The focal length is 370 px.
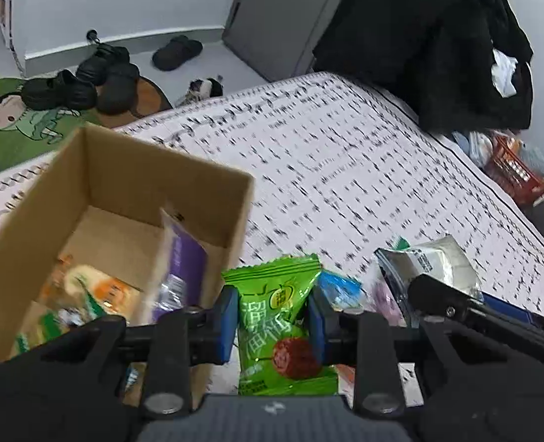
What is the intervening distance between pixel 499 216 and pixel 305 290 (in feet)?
1.757

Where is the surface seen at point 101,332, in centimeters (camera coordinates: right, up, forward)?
(-4.4, -2.9, 8.6)

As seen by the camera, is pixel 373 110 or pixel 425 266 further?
pixel 373 110

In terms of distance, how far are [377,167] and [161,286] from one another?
356 millimetres

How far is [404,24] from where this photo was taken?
1.718 feet

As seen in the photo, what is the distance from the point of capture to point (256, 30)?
4.669 feet

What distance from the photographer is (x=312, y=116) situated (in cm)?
52.4

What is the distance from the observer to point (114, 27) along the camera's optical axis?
1.148m

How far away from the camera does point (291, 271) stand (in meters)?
0.146

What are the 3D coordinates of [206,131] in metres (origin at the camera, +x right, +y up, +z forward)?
(-0.079, 0.108, 0.433)

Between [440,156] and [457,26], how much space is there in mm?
233

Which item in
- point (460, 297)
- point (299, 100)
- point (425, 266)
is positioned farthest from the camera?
point (299, 100)

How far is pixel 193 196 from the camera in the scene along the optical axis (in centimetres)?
29.7

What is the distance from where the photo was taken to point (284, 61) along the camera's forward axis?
4.548 ft

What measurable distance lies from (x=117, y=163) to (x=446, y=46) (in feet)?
1.795

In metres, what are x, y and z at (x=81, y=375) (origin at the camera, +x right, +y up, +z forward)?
(-0.039, -0.032, 0.064)

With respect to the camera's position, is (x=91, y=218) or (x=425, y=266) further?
(x=91, y=218)

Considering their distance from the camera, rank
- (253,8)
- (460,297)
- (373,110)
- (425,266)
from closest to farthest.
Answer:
(460,297), (425,266), (373,110), (253,8)

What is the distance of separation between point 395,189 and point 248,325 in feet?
1.321

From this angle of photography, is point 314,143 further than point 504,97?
No

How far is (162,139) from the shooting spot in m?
0.402

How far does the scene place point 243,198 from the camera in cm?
28.6

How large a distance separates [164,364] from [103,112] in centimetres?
114.4
